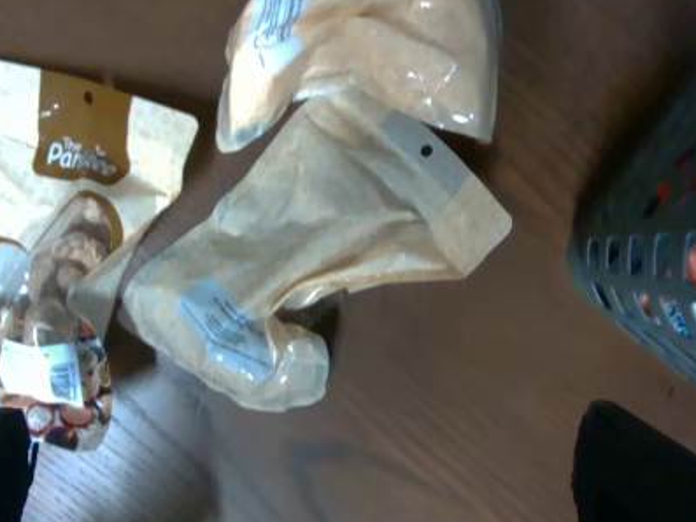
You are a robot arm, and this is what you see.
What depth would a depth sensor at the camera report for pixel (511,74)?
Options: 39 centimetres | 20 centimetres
39 centimetres
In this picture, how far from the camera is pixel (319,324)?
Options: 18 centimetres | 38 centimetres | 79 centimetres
38 centimetres
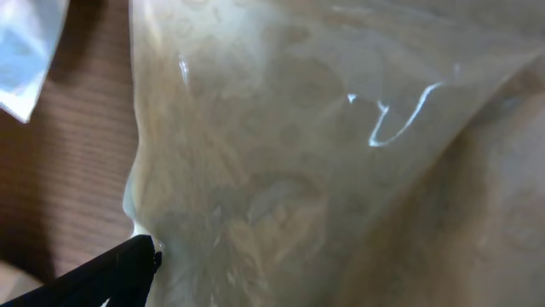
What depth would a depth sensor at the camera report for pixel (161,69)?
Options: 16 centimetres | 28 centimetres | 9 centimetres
9 centimetres
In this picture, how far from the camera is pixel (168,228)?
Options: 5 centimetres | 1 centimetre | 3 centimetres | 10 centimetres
10 centimetres
